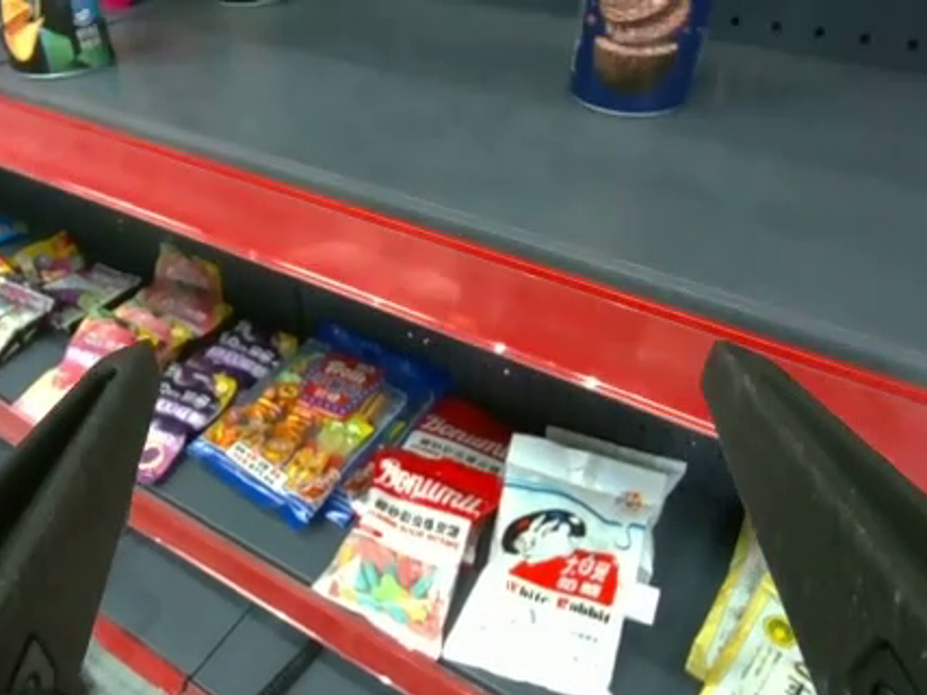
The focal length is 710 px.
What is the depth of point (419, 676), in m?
0.610
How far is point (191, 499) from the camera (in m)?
0.725
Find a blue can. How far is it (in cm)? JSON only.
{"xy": [642, 33], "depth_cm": 35.5}
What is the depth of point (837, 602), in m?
0.090
